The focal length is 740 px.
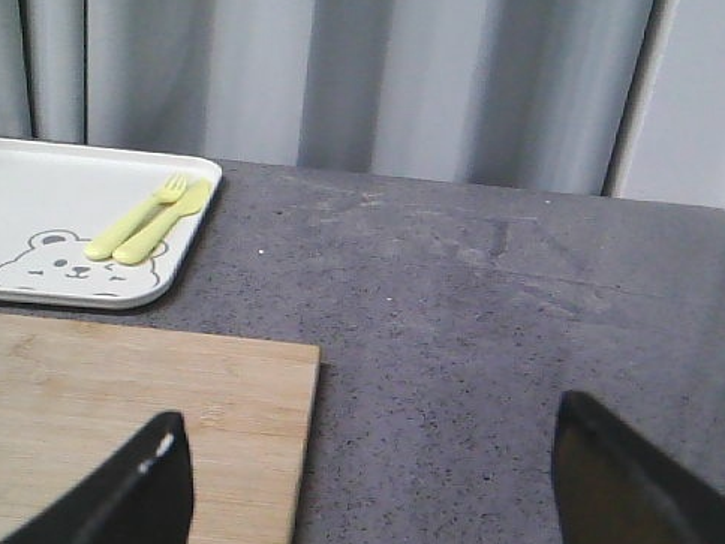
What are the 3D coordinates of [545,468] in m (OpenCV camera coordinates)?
(0.102, 0.109, 0.413)

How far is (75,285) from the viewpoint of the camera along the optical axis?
0.521 m

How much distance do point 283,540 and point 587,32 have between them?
0.570 m

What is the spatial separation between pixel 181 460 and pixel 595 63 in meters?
0.705

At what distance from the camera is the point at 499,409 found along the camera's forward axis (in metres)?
0.452

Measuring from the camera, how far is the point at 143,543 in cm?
9.0

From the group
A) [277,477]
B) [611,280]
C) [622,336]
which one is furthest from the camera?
[611,280]

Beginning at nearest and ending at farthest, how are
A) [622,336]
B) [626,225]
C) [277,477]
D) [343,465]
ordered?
[277,477] → [343,465] → [622,336] → [626,225]

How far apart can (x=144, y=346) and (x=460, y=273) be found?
0.265 metres

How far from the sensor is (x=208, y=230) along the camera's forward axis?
0.621 meters

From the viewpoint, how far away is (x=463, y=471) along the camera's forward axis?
1.325ft

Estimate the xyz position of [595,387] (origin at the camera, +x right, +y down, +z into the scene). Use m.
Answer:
(0.151, 0.075, 0.482)

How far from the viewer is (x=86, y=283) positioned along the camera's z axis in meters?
0.524

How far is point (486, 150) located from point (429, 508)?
0.473 meters

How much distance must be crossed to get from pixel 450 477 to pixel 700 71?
1.662ft

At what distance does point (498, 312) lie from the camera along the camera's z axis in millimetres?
552

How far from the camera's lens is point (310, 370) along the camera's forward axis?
44.0cm

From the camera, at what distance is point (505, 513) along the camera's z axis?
38.1cm

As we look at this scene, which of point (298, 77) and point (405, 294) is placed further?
point (298, 77)

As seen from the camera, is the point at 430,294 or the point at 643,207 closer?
the point at 430,294

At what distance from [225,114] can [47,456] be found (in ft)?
1.611

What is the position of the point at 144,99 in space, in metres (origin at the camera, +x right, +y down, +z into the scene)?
(-0.229, -0.181, 0.775)

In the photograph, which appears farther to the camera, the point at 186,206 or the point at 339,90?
the point at 339,90
